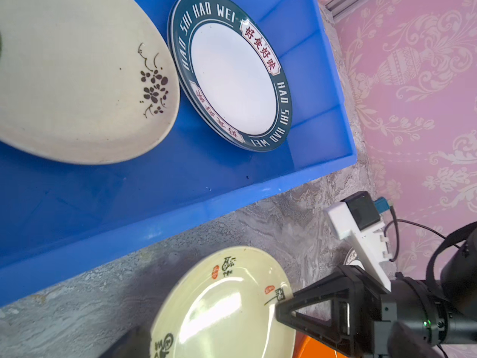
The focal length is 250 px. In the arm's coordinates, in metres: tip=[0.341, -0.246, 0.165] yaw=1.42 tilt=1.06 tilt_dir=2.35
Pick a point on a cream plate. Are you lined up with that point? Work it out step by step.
Cream plate: at (223, 347)
Going straight down, the gripper lands at: (118, 309)
Offset right in the picture ≈ 0.087 m
Offset up in the picture ≈ -0.035 m
Picture right, in the arm's axes = (cos(yaw), sin(yaw)) = (cos(1.42), sin(1.42)) = (0.150, 0.989)
Picture up, in the arm's axes = (-sin(yaw), cos(yaw)) = (-0.989, 0.150)
Move = offset right · picture right + offset up · picture up = 0.087 · (0.150, 0.989) + (-0.035) · (-0.989, 0.150) = (0.048, 0.081) m
Goal = tip + move = (0.341, -0.246) + (0.048, 0.081) = (0.389, -0.165) m
Length of the move = √(0.048² + 0.081²) = 0.094 m
Lined up (within 0.02 m)? 0.094 ≥ 0.02, so no
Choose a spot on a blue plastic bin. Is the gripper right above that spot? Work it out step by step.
Blue plastic bin: at (19, 219)
Going straight down, the gripper lands at: (118, 309)
Offset right in the picture ≈ -0.067 m
Offset up in the picture ≈ 0.054 m
Picture right, in the arm's axes = (cos(yaw), sin(yaw)) = (cos(1.42), sin(1.42)) = (0.150, 0.989)
Picture up, in the arm's axes = (-sin(yaw), cos(yaw)) = (-0.989, 0.150)
Move = offset right · picture right + offset up · picture up = -0.067 · (0.150, 0.989) + 0.054 · (-0.989, 0.150) = (-0.063, -0.058) m
Goal = tip + move = (0.341, -0.246) + (-0.063, -0.058) = (0.278, -0.304) m
Length of the move = √((-0.063)² + (-0.058)²) = 0.086 m
Lined up (within 0.02 m)? 0.086 ≥ 0.02, so no
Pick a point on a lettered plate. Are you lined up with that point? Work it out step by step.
Lettered plate: at (235, 84)
Going straight down, the gripper lands at: (118, 309)
Offset right in the picture ≈ 0.086 m
Offset up in the picture ≈ 0.229 m
Picture right, in the arm's axes = (cos(yaw), sin(yaw)) = (cos(1.42), sin(1.42)) = (0.150, 0.989)
Picture up, in the arm's axes = (-sin(yaw), cos(yaw)) = (-0.989, 0.150)
Move = offset right · picture right + offset up · picture up = 0.086 · (0.150, 0.989) + 0.229 · (-0.989, 0.150) = (-0.214, 0.119) m
Goal = tip + move = (0.341, -0.246) + (-0.214, 0.119) = (0.127, -0.127) m
Length of the move = √((-0.214)² + 0.119²) = 0.245 m
Lined up (within 0.02 m)? 0.245 ≥ 0.02, so no
